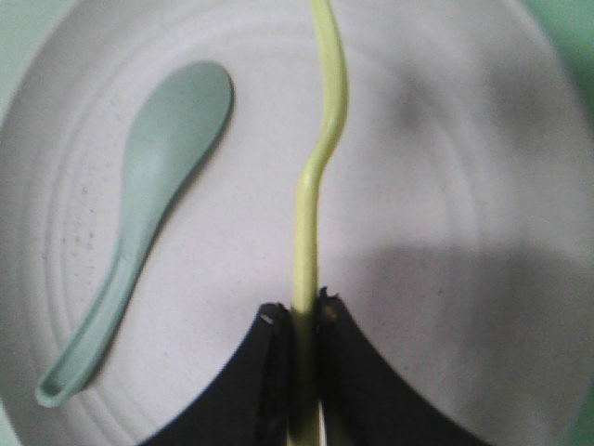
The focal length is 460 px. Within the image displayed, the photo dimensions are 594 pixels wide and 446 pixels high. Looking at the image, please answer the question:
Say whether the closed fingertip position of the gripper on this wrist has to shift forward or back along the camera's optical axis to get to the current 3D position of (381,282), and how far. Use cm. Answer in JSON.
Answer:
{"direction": "forward", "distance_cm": 4.9}

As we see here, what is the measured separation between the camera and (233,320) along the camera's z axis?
0.182m

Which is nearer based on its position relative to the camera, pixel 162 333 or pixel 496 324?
pixel 496 324

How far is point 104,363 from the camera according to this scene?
19.7 centimetres

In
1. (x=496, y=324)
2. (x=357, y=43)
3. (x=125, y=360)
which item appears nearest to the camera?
(x=496, y=324)

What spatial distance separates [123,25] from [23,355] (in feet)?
0.459

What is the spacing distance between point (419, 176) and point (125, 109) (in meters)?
0.125

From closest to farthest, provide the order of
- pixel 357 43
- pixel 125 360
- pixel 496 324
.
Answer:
1. pixel 496 324
2. pixel 357 43
3. pixel 125 360

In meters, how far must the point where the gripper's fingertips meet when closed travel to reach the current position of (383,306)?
0.056

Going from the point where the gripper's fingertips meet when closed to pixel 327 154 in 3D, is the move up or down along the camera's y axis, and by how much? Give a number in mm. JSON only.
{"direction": "up", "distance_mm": 47}

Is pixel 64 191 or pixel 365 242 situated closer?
pixel 365 242

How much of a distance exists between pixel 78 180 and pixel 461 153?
0.523 feet

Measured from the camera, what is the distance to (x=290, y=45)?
7.11 inches

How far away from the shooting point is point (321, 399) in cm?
8.9

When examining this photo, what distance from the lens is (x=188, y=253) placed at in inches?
7.49

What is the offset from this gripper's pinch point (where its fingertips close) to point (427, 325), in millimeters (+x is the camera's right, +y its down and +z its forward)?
(43, 7, 43)

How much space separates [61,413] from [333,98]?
16.8cm

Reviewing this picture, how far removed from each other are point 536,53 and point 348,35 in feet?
0.214

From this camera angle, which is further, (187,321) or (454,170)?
(187,321)

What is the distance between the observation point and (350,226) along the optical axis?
6.71 inches

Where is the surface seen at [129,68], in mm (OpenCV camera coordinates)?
(-68, -59, 190)

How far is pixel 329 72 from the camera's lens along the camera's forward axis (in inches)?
5.10

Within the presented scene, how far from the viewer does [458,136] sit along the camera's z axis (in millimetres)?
160

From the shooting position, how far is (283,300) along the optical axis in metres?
0.176

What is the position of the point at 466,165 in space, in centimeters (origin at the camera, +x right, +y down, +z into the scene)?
(5.9, -1.6, 15.8)

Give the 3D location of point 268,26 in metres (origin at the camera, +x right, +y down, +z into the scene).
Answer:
(-0.010, -0.073, 0.180)
